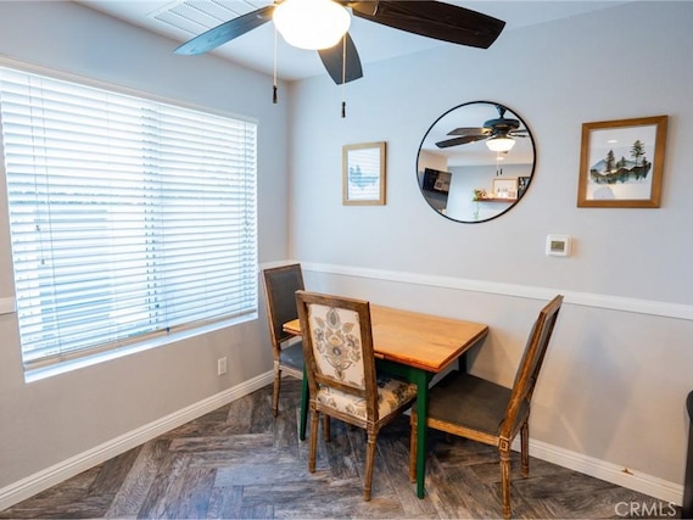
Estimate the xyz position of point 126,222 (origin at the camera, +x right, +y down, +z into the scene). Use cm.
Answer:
(-129, -22, 226)

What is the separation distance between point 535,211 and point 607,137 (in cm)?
48

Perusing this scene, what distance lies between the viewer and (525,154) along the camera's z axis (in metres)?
2.27

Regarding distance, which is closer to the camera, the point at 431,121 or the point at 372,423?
the point at 372,423

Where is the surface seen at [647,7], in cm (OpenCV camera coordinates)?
(142, -119, 192)

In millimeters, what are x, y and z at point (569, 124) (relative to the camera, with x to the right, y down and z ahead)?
(1178, -717, 2140)

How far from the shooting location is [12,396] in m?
1.82

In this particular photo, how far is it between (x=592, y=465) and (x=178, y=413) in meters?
2.49

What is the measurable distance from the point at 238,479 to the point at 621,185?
250 cm

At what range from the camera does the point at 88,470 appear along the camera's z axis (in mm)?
2108

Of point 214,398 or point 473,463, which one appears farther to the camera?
point 214,398

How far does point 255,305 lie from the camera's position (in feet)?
10.3

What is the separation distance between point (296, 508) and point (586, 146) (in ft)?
7.67

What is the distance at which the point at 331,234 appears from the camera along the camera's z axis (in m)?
3.11

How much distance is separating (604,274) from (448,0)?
5.24 feet

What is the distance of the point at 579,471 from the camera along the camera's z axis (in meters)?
2.25

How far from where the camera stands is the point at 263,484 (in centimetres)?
208

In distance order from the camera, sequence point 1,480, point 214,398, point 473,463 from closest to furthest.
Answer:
point 1,480 → point 473,463 → point 214,398

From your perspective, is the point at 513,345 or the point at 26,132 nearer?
the point at 26,132

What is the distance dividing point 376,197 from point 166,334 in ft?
5.62

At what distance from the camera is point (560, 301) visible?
1.97 meters

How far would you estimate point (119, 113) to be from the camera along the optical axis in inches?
85.8

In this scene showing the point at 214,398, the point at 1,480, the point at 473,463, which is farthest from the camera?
the point at 214,398
